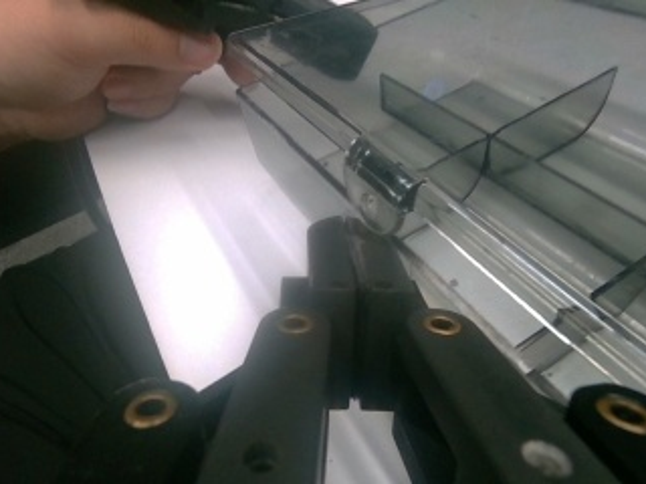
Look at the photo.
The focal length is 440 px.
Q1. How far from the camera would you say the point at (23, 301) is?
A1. 0.263m

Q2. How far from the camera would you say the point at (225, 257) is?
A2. 0.160m

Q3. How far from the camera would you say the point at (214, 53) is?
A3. 0.188m

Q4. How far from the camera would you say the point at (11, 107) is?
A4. 0.209m

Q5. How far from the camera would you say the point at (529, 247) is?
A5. 0.142m

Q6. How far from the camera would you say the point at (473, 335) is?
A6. 0.069m

